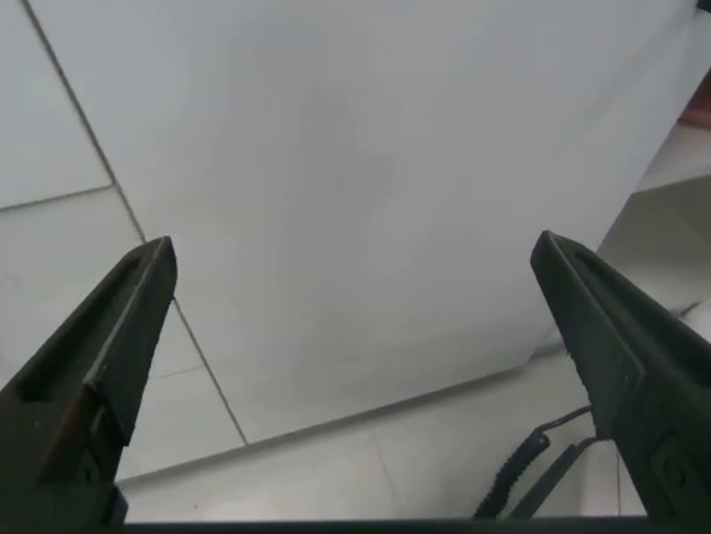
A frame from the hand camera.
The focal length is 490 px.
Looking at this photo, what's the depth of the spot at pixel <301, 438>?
27.3in

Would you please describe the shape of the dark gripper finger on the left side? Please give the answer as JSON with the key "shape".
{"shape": "long and tapered, narrowing towards the tip"}

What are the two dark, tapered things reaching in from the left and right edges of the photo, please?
The gripper's fingers

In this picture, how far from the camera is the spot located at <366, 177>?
11.4in

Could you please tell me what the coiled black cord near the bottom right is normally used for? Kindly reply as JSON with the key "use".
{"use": "carrying electrical power or signals, while stretching and springing back as needed"}

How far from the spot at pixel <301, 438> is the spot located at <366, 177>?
20.1in

